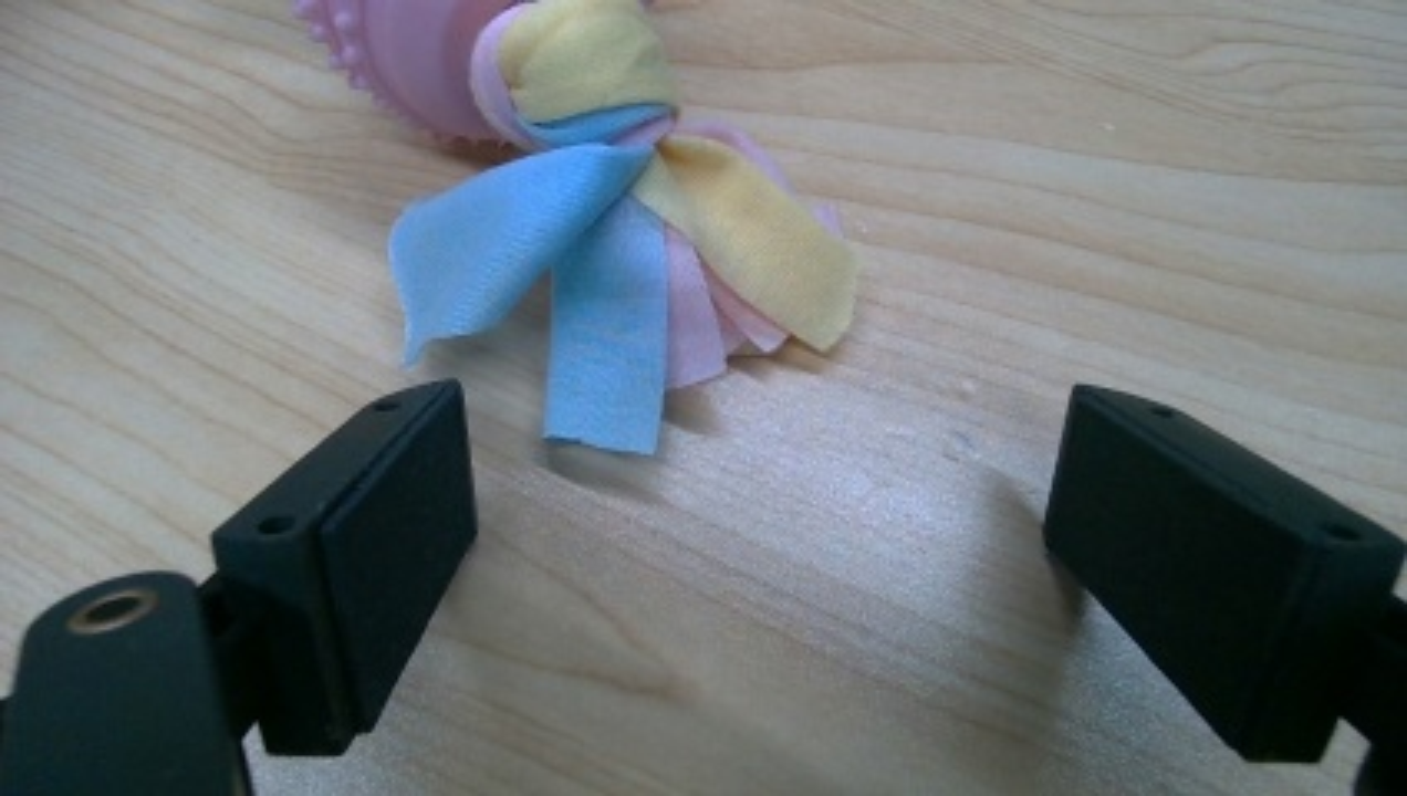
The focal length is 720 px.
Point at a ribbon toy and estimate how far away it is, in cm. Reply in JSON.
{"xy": [642, 207], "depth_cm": 9.7}
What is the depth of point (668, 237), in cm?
9.8
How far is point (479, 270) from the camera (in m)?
0.093
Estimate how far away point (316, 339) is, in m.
0.115
